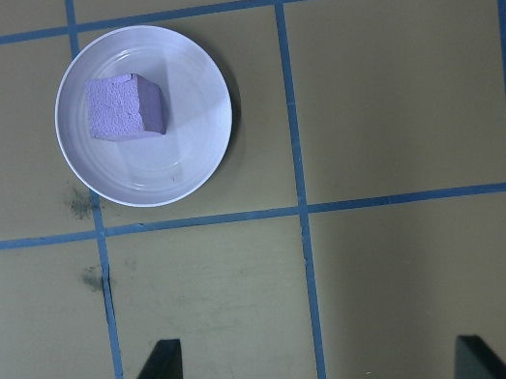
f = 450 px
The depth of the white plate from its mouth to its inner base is 22 mm.
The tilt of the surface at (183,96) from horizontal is 3 deg.
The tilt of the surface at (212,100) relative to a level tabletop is 24 deg.
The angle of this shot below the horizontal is 82 deg.
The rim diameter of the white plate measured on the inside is 189 mm.
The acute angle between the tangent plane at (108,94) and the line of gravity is 88 deg.
